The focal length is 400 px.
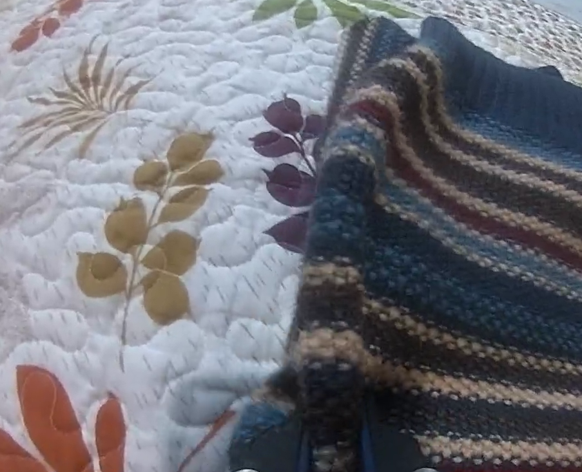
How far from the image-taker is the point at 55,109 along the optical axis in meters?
0.203

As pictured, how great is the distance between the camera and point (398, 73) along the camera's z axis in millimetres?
152

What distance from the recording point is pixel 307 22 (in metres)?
0.256

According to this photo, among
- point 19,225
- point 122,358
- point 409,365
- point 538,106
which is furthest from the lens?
point 538,106

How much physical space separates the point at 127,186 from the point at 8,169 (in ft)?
0.280

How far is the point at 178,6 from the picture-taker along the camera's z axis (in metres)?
0.257

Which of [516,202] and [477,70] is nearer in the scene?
[516,202]

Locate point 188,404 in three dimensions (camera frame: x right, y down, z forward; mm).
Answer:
(-39, 61, 134)

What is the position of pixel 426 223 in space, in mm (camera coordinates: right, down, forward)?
(48, -5, 137)

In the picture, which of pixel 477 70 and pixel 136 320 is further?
pixel 477 70

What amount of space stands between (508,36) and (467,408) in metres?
0.350

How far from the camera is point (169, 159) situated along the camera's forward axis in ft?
0.612

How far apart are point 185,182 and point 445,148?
117 millimetres

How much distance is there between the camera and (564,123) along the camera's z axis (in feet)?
0.608

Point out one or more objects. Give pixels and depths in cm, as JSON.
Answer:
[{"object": "floral quilt", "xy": [75, 185], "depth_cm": 17.7}, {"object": "knitted sweater", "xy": [559, 282], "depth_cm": 13.5}]

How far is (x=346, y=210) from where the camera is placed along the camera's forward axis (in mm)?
117

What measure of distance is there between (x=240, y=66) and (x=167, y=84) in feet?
0.145

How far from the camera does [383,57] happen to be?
190mm
